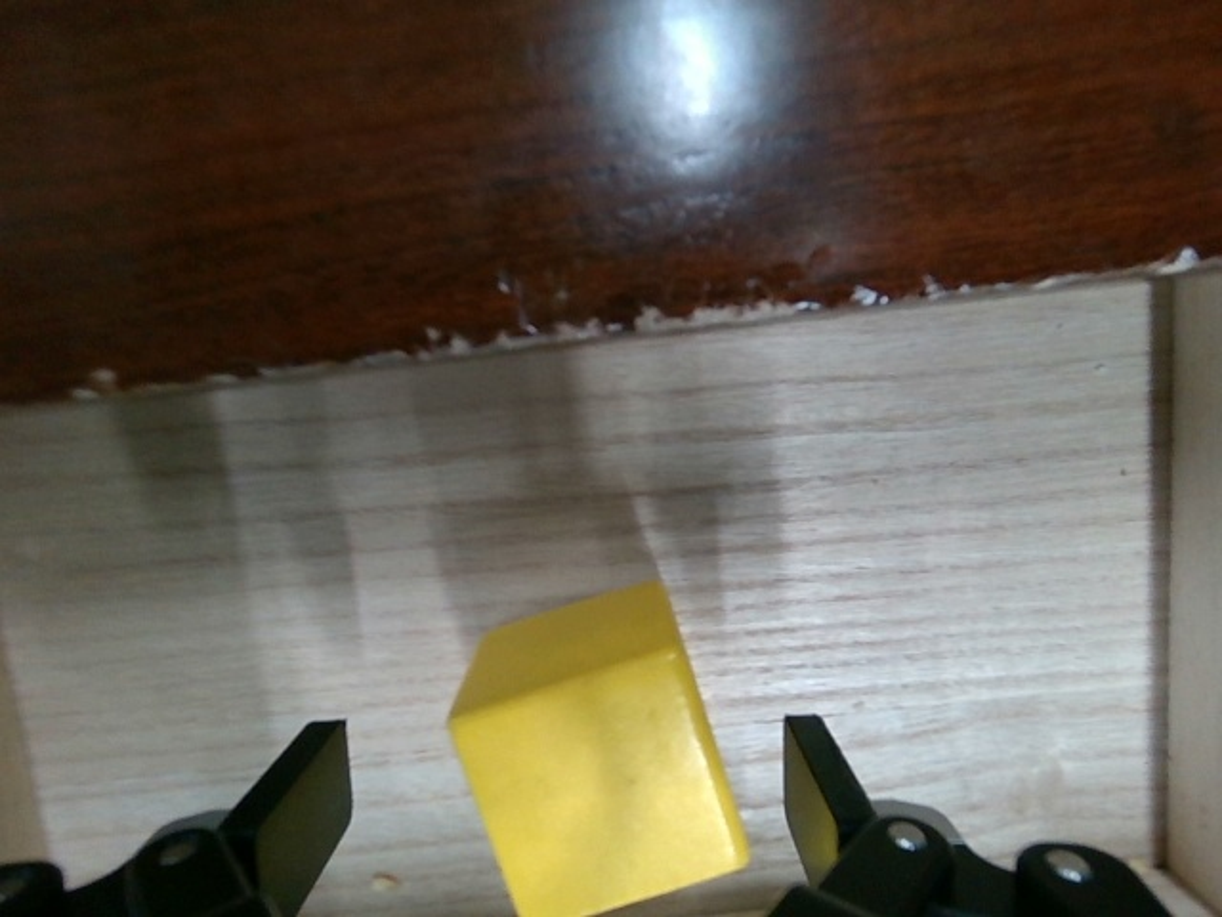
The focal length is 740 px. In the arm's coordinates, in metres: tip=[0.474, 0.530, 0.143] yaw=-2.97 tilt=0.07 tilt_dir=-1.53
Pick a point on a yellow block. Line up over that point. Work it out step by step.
Yellow block: at (579, 725)
Going straight down, the gripper lands at: (567, 730)
Offset right in the picture: about 0.004 m
Offset up in the picture: about 0.010 m
Picture right, in the arm's axes = (cos(yaw), sin(yaw)) = (cos(-2.97), sin(-2.97)) = (-0.985, -0.171)
Picture up, in the arm's axes = (-sin(yaw), cos(yaw)) = (0.171, -0.985)
Move = offset right * picture right + offset up * picture up = 0.004 * (-0.985, -0.171) + 0.010 * (0.171, -0.985) = (-0.002, -0.011) m
New position = tip + move = (0.474, 0.530) + (-0.002, -0.011) = (0.472, 0.519) m
Distance to move = sqrt((-0.002)^2 + (-0.011)^2) = 0.011 m
Lined up before moving (within 0.02 m)? 0.011 < 0.02, so yes
